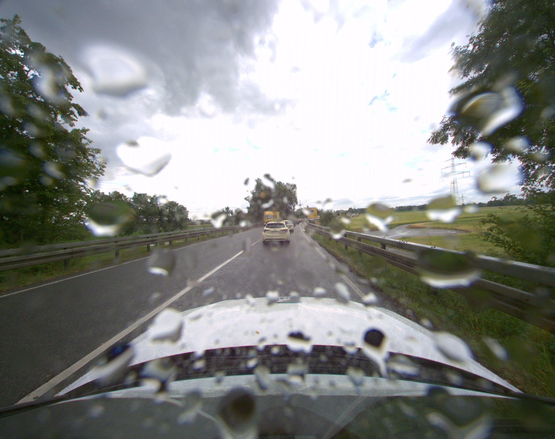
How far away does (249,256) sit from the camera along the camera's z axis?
867 cm

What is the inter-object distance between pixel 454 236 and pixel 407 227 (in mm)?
33866

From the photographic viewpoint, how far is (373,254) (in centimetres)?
583

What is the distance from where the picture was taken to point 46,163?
813 cm

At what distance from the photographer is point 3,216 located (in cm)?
868

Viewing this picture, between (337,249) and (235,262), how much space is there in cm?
474

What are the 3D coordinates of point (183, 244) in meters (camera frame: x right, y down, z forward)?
(-6.39, 1.70, 13.60)

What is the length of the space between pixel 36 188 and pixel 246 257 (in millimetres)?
8280

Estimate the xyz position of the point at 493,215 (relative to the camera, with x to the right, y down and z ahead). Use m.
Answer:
(6.00, -0.08, 5.88)

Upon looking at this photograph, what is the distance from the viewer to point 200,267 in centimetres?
675

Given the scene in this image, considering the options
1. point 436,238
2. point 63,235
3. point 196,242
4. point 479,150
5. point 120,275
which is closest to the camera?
point 120,275

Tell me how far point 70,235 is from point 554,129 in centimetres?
1596

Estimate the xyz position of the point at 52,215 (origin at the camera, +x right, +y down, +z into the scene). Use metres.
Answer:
(-10.78, -0.15, 9.77)

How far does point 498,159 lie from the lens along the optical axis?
679cm

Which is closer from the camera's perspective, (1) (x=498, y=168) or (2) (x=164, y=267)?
(1) (x=498, y=168)

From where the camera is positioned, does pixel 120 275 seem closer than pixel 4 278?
Yes

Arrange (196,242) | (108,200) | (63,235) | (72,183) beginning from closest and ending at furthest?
(72,183), (63,235), (196,242), (108,200)

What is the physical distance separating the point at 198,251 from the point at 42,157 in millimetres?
6497

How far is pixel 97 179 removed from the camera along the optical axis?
460 inches

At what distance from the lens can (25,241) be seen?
8031 mm

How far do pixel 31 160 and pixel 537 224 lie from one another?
14.2 meters

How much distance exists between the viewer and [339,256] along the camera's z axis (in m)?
8.11

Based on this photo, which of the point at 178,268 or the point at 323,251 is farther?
the point at 323,251
